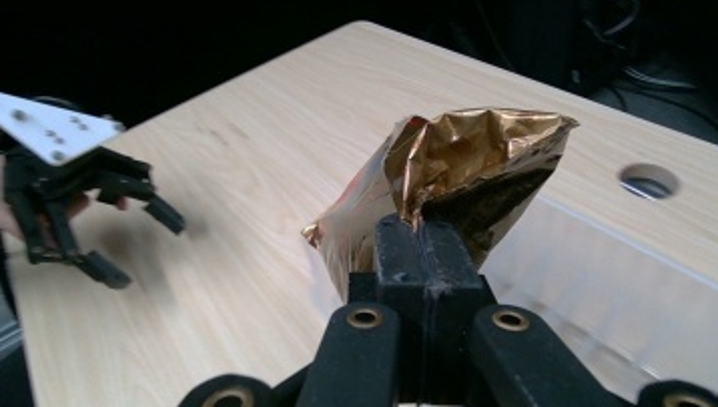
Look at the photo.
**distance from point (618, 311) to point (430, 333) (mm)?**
approximately 253 millimeters

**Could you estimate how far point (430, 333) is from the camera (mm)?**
approximately 78 millimeters

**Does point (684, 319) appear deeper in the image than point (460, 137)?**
yes

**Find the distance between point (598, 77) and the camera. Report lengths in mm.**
approximately 1505 millimeters

